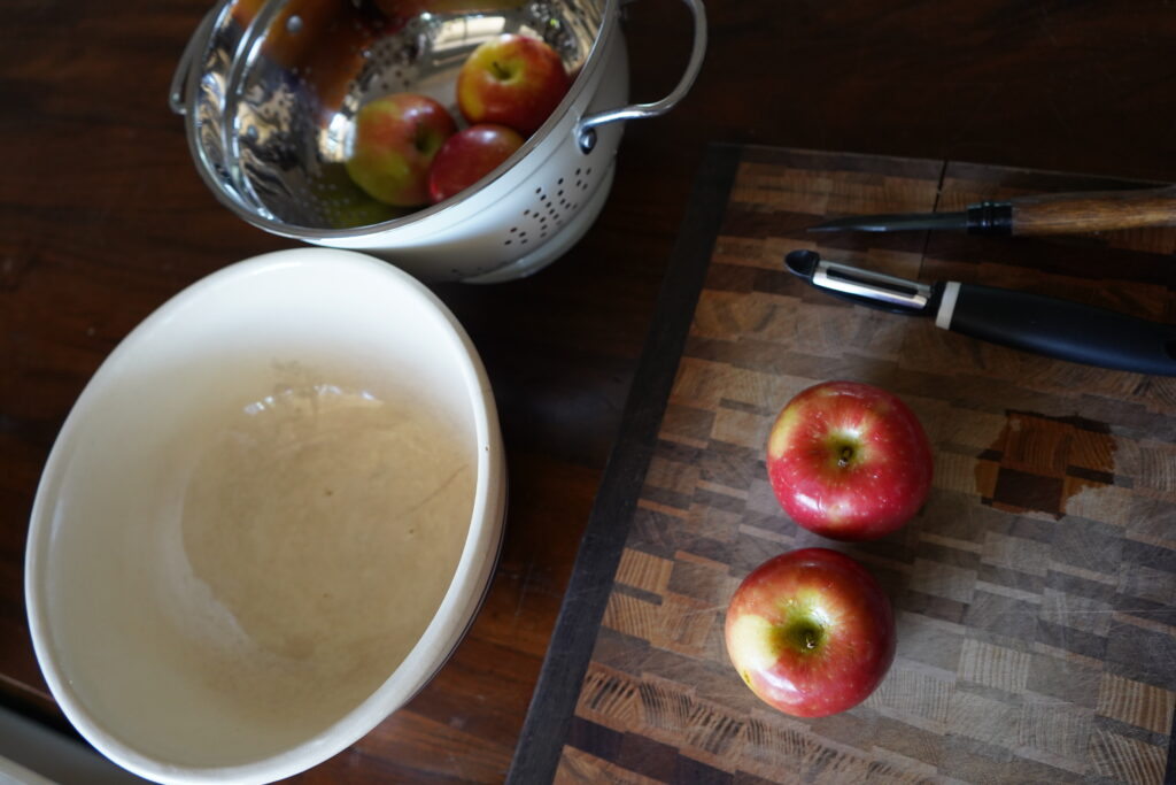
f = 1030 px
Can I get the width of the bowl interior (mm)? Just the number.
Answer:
229
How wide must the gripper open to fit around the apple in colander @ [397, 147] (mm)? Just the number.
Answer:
60
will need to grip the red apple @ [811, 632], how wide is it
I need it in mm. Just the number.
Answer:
73
